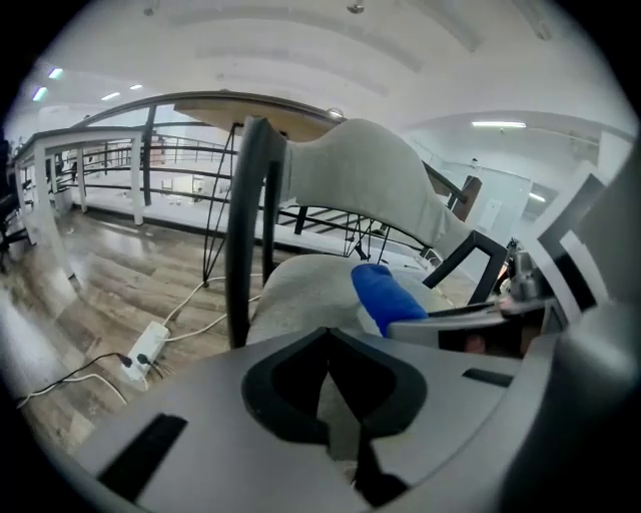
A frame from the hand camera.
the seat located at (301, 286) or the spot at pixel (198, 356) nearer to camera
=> The seat located at (301, 286)
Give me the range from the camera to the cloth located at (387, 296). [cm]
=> 14.1 cm
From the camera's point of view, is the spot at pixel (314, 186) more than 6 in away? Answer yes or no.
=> Yes
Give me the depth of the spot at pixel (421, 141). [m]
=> 2.774 m
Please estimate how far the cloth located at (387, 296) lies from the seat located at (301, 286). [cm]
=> 12.2 cm
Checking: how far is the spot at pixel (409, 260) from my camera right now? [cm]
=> 122.3 cm
